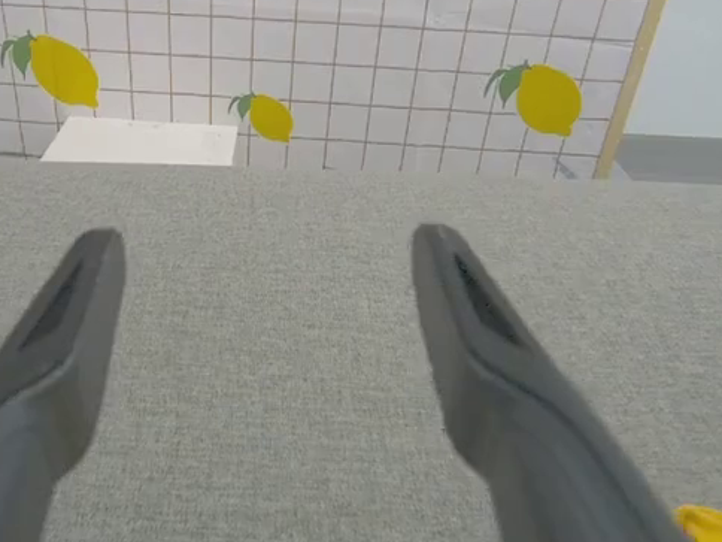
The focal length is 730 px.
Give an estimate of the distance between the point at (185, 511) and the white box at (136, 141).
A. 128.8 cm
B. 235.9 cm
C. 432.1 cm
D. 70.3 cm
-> D
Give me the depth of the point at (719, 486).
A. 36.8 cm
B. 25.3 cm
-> B
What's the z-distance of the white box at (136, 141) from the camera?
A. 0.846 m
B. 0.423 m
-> A
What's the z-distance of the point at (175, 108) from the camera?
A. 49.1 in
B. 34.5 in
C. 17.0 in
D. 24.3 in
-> B
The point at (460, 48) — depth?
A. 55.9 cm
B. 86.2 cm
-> B
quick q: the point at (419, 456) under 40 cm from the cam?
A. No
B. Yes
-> B
